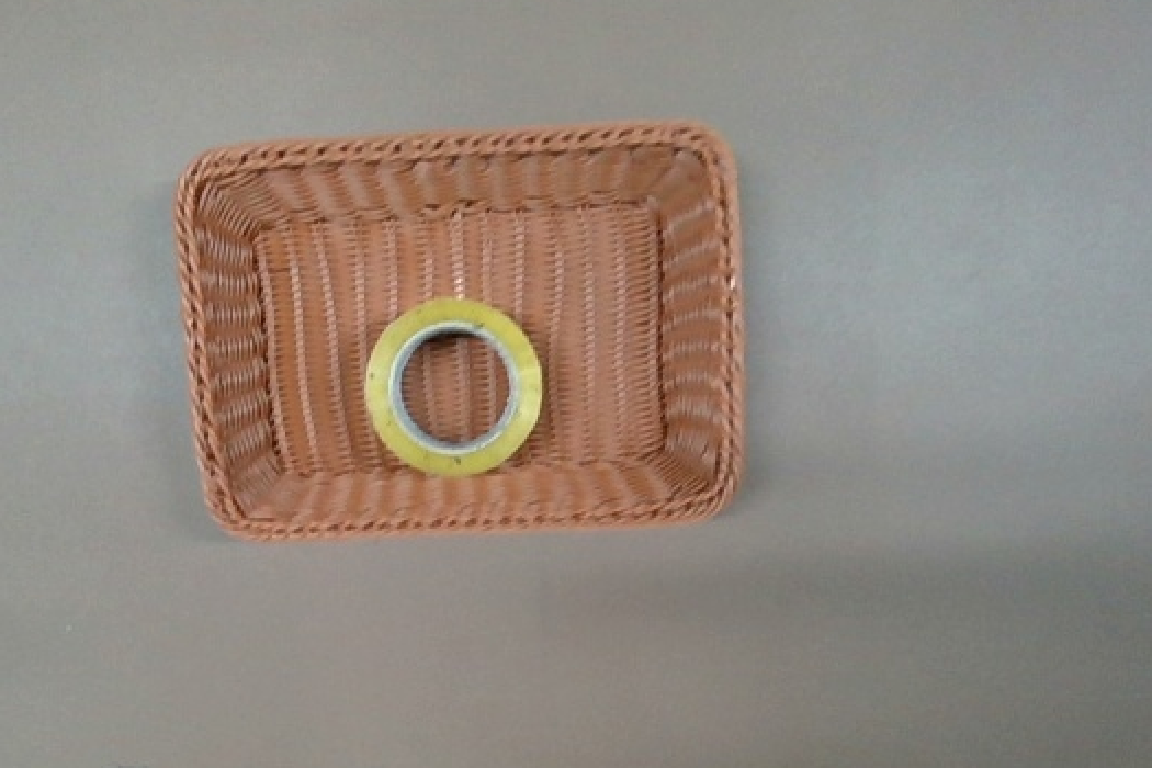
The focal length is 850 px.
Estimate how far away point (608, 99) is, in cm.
57.0
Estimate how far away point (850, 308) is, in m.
0.586
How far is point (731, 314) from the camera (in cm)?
52.8
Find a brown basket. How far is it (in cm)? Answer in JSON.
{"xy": [595, 231], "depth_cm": 57.6}
